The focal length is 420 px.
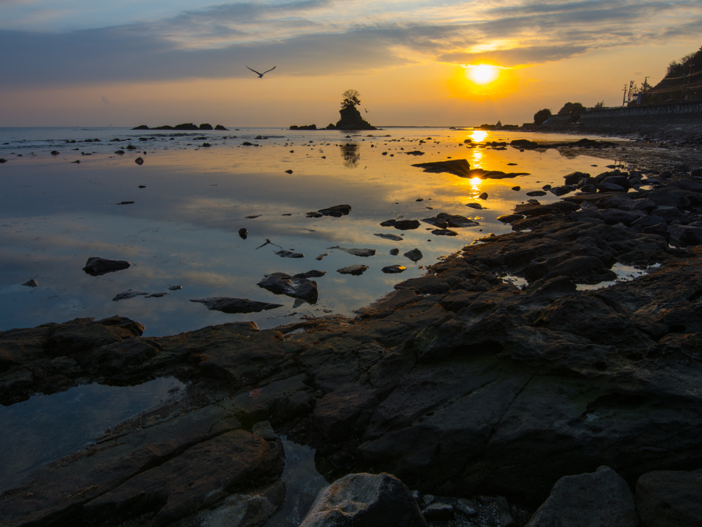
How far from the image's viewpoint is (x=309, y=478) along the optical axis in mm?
3737

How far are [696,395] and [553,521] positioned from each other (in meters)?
1.74

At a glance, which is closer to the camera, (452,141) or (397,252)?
(397,252)

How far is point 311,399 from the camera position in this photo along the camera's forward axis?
15.1 ft

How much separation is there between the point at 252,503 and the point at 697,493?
3.16 m

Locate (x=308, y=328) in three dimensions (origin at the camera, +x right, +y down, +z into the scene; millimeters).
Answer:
(-658, 1001, 6426)

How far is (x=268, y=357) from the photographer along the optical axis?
17.5 ft

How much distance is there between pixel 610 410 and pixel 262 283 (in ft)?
19.6

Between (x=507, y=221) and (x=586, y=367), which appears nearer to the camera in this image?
(x=586, y=367)

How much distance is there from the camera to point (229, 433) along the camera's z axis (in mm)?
4027

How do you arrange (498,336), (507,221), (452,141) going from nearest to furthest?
(498,336) < (507,221) < (452,141)

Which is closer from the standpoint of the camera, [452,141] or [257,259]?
[257,259]

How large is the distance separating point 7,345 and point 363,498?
17.0ft

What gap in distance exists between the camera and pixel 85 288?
7.95 metres

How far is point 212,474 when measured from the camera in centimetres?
348

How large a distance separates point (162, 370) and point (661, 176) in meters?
22.9

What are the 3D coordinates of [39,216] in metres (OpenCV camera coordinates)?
(-10.12, -1.53, 13.66)

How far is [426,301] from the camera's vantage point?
6719 mm

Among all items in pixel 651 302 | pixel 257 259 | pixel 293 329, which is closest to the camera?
pixel 651 302

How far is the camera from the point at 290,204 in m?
15.6

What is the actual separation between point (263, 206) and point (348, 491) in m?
13.2

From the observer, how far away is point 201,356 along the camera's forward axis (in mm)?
5470

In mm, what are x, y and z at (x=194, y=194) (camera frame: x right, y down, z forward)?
(-6574, -2896, 17576)
